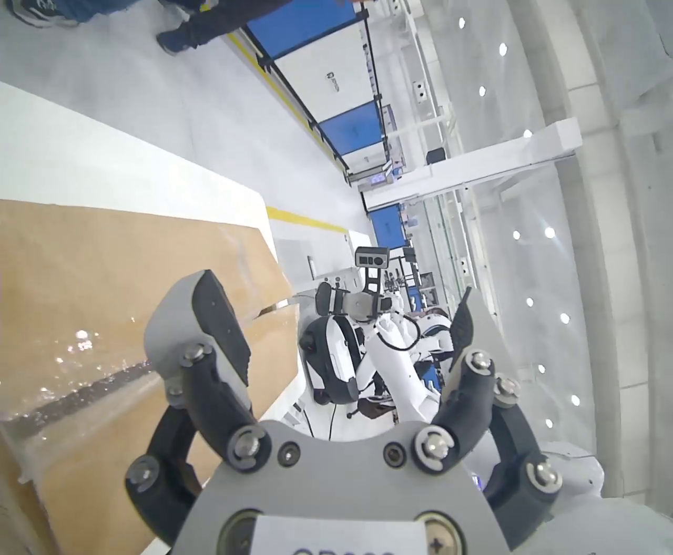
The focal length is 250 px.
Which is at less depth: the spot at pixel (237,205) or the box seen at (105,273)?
box seen at (105,273)
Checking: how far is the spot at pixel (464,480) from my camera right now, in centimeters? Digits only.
5.2
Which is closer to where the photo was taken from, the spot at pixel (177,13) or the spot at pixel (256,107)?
spot at pixel (177,13)
